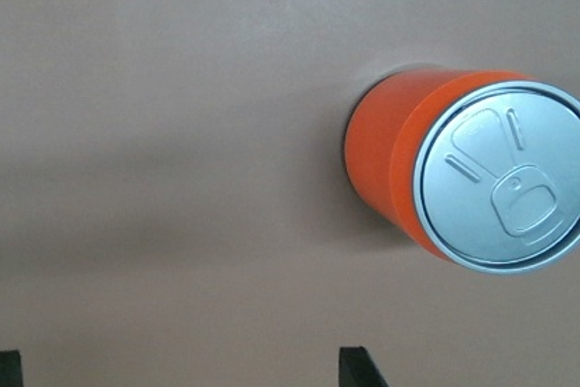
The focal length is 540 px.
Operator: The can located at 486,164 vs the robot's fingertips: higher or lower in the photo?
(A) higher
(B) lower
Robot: A
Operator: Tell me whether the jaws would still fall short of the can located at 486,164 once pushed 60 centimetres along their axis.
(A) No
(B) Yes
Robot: A
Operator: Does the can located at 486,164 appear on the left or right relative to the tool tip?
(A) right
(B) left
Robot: A
